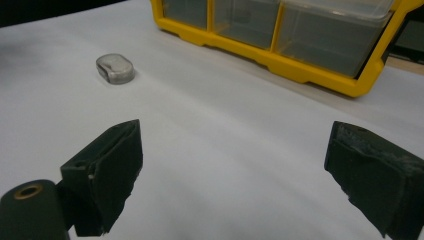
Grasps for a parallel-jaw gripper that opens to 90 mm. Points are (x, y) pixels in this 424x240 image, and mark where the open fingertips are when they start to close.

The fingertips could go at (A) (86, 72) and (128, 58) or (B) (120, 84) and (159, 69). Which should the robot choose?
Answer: A

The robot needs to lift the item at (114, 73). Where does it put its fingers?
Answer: [[95, 79], [135, 64]]

